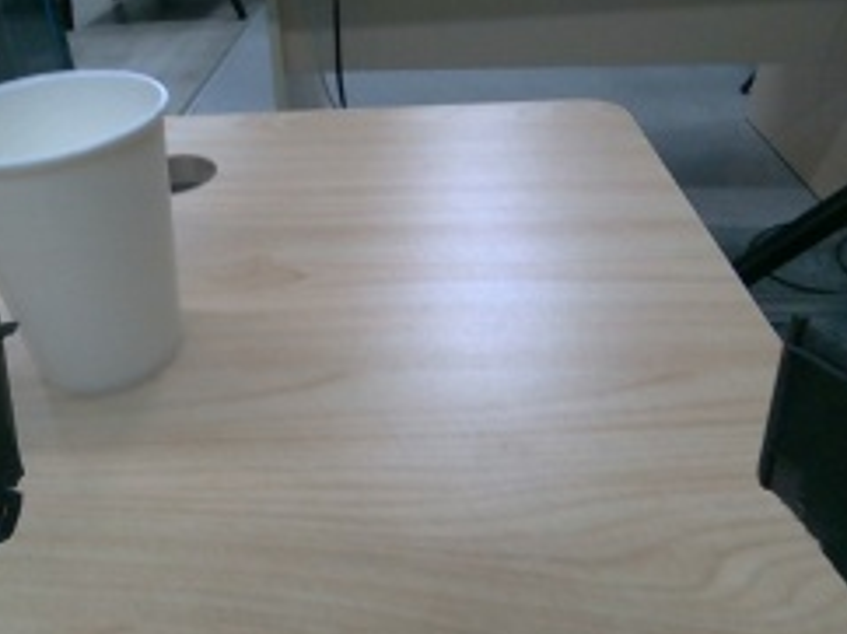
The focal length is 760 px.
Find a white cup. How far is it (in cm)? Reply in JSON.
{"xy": [96, 222], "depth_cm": 22.0}
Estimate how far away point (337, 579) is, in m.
0.193
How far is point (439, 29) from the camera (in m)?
1.454
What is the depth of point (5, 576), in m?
0.201
